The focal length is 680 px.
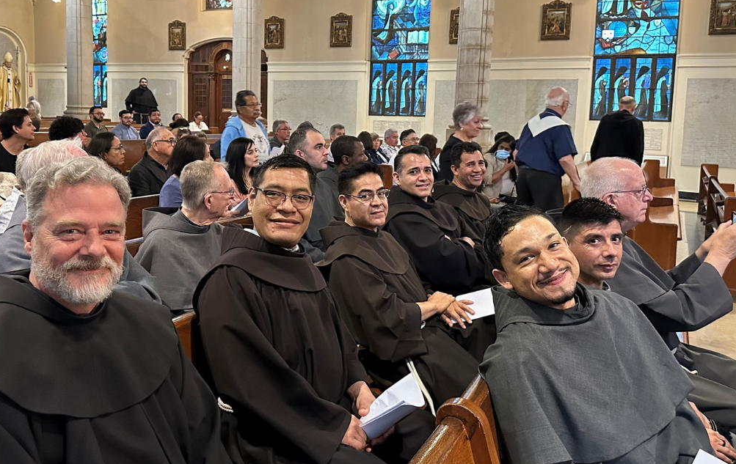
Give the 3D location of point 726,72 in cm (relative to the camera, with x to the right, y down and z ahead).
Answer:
(677, -300, 1282)

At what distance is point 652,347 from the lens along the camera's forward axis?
2.16 metres

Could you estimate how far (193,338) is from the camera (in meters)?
2.32

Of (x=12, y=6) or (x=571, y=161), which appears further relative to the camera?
(x=12, y=6)

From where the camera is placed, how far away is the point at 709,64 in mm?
12921

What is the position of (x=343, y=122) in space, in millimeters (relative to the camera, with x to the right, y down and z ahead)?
(-602, -2643, 16221)

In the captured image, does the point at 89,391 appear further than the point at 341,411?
No

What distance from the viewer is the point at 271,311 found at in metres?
2.33

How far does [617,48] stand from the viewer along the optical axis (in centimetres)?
1360

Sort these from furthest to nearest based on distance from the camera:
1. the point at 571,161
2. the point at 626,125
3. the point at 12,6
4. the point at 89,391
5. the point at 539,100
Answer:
1. the point at 12,6
2. the point at 539,100
3. the point at 626,125
4. the point at 571,161
5. the point at 89,391

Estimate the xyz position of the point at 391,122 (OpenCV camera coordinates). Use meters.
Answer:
(0.55, -2.57, 15.79)

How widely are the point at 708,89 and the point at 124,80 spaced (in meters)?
14.7

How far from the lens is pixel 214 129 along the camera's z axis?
1797cm

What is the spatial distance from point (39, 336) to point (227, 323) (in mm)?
778

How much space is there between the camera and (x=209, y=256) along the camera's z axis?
3250 mm

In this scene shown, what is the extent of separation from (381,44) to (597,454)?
48.3 ft

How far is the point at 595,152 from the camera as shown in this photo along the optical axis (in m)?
8.37

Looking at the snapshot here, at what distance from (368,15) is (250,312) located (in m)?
14.5

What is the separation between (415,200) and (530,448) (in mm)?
2548

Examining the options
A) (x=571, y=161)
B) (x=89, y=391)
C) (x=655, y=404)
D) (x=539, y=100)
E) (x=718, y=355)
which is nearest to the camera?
(x=89, y=391)

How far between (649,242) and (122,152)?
4.44 m

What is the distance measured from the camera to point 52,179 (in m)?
1.59

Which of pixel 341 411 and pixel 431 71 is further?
pixel 431 71
